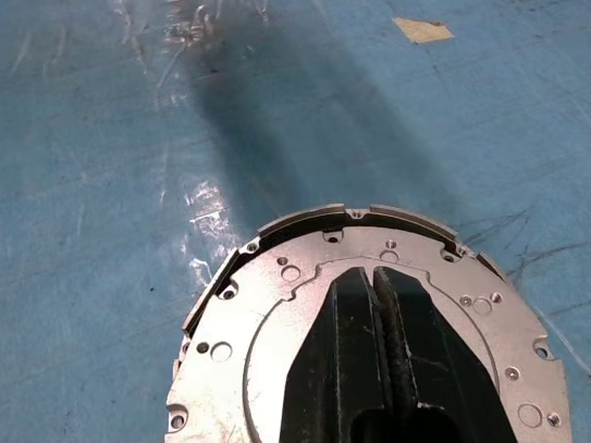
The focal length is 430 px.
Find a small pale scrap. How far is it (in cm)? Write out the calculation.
Pixel: (423, 28)
Edges: (399, 29), (453, 36)
Size in pixels = sqrt((453 - 399)^2 + (36 - 29)^2) = 54 px
Physical size: about 3.0 cm
Distance = focal length * physical size / size in pixels = 430 * 3.0 / 54 = 23.9 cm
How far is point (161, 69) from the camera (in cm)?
22.6
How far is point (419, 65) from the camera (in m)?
0.22
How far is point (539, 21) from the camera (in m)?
0.24
